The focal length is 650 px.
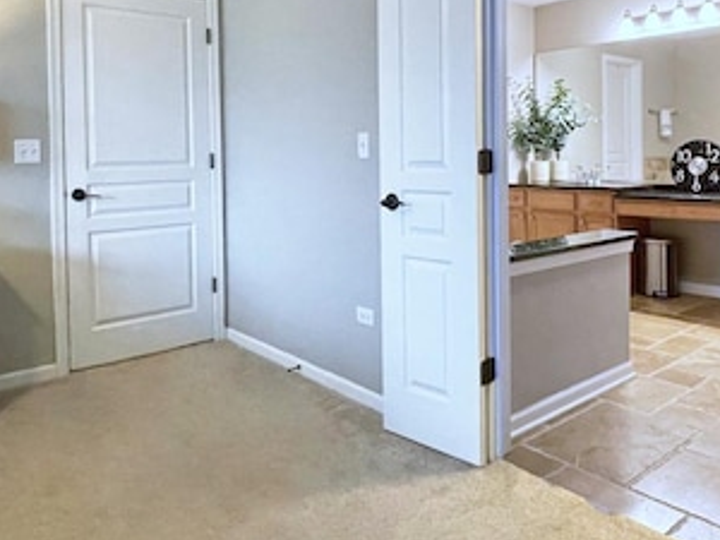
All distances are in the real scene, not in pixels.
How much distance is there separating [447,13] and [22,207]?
7.50 ft

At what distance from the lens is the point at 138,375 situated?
338 cm

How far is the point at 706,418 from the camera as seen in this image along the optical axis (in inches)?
109

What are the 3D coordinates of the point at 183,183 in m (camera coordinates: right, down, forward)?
(-1.01, -0.52, 3.65)

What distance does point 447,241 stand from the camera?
235 cm

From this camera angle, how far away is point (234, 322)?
3.89 metres

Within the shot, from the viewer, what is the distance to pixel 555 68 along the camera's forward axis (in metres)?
5.17

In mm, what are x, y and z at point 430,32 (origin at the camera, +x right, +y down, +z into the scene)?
(258, -879, 2250)

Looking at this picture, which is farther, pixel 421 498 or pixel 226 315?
pixel 226 315

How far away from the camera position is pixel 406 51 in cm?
236

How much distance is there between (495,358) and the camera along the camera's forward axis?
2401 millimetres

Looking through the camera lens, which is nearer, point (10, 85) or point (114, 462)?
point (114, 462)

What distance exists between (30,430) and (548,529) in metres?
2.04

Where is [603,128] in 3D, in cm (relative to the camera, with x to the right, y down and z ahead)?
(194, -116, 502)

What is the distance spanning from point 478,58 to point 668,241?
328 cm

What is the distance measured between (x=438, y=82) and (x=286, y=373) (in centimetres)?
174

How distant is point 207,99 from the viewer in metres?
3.64

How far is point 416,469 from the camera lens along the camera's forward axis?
2.41m

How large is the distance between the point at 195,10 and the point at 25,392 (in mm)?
2153

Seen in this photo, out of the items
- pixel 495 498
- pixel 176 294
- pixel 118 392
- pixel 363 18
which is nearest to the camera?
pixel 495 498

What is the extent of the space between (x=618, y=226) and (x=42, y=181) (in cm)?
378

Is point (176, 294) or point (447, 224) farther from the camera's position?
point (176, 294)

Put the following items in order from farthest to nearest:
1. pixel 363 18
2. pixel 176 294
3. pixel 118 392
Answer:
pixel 176 294 > pixel 118 392 > pixel 363 18
